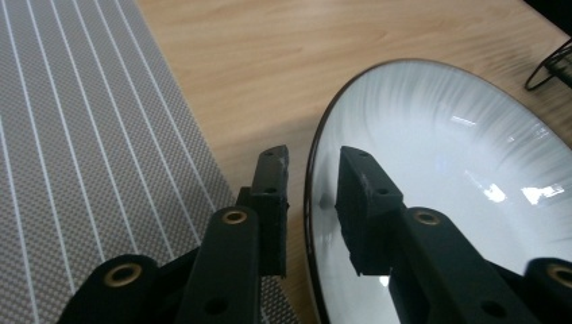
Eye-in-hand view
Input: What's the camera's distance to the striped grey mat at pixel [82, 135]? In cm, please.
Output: 15.1 centimetres
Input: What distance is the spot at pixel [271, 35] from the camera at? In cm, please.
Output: 23.3 centimetres
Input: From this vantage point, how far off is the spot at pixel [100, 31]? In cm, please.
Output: 19.2 centimetres
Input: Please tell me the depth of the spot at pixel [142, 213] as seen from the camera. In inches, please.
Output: 5.4 inches
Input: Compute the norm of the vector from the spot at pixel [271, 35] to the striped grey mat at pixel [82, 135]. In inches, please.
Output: 6.0 inches
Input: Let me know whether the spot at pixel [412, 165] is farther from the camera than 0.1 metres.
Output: Yes
